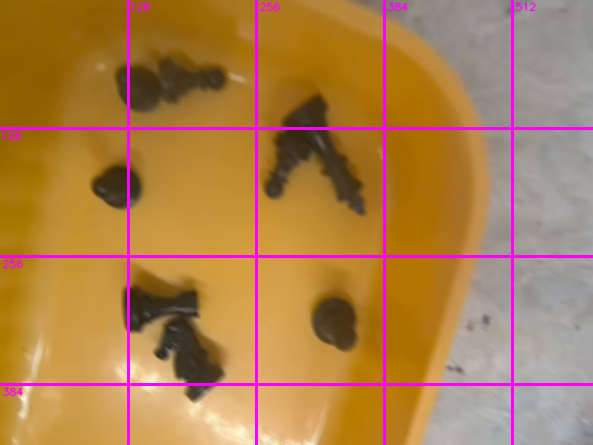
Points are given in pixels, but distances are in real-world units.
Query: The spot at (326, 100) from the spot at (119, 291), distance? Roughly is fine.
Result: About 5 inches.
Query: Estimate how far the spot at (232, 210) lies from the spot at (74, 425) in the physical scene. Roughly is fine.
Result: It's about 4 inches.
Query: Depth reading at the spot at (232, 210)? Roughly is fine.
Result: About 8 inches from the camera.
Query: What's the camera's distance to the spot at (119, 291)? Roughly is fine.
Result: Maybe 8 inches.
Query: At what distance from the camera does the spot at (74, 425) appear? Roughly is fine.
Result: Estimated at 8 inches.
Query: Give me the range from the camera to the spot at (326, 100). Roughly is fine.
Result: It's roughly 8 inches from the lens.
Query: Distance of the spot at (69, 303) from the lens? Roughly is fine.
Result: It's roughly 8 inches from the lens.
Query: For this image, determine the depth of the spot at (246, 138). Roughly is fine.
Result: Its depth is about 8 inches.
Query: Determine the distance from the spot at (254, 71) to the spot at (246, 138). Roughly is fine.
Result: 1 inch or so.
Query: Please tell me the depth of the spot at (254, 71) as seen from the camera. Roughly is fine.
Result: 8 inches or so.
